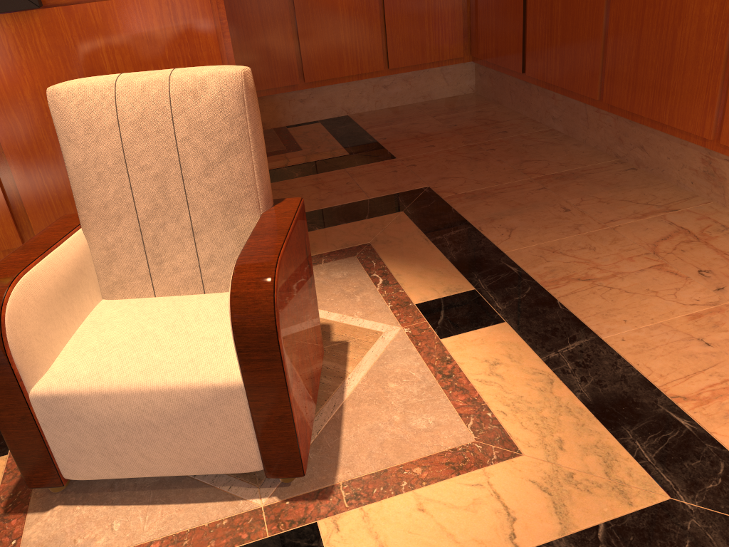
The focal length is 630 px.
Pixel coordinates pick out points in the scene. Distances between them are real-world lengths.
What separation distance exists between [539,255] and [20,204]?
1.94 m

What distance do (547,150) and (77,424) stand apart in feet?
9.49

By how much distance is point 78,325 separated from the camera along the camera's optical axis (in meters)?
1.72

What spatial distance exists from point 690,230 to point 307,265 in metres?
1.72

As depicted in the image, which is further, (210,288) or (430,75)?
(430,75)

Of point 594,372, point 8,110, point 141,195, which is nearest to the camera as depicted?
point 141,195

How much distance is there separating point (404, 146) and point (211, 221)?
7.77 ft

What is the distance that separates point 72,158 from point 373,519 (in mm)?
1217

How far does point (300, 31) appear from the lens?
14.1 ft

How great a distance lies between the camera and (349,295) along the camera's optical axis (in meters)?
2.42

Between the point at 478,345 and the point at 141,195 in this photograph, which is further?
the point at 478,345

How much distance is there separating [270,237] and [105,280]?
58cm

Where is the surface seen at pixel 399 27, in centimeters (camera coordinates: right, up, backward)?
(25, 157, -448)

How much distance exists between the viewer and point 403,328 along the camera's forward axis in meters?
2.19

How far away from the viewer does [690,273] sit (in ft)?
7.64

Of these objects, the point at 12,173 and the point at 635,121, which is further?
the point at 635,121

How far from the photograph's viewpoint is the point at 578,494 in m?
1.51

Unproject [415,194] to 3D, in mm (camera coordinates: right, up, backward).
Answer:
(261, 278, -3238)

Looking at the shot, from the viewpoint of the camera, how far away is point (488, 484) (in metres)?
1.56

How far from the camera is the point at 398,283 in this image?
2.46 m

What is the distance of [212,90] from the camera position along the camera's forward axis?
1624 mm

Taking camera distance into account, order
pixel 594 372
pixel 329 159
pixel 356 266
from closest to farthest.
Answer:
pixel 594 372
pixel 356 266
pixel 329 159

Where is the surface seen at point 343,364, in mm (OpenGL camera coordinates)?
(-68, -377, -2049)
